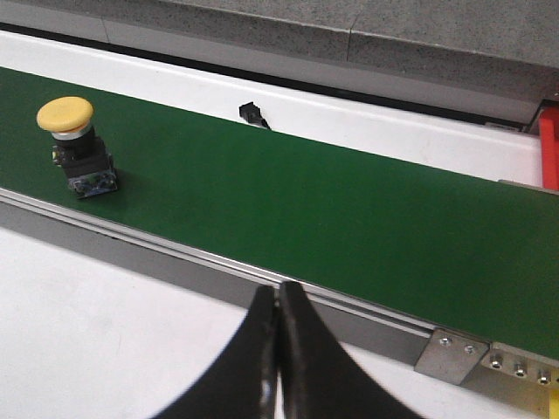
From this vantage point, how far off is the point at (417, 240)?
A. 0.672 m B. 0.323 m C. 0.155 m
B. 0.323 m
From this vantage point, how far off is the point at (254, 45)?
A. 2.050 m B. 3.951 m C. 1.063 m D. 0.552 m
D. 0.552 m
From this vantage point, how far off is the point at (173, 209)?
A. 0.089 m B. 0.175 m C. 0.345 m
C. 0.345 m
From this vantage point, how far off is the point at (500, 360)?
A. 0.168 m B. 0.272 m C. 0.442 m
B. 0.272 m
From this vantage point, how far off is the point at (283, 360)?
A. 0.092 m B. 0.188 m C. 0.385 m D. 0.788 m
A. 0.092 m
From this vantage point, how far off is the point at (241, 242)?
A. 0.207 m B. 0.323 m
B. 0.323 m
does the point at (26, 90) exceed 1.1 m in distance from the camera
A. No B. Yes
A. No
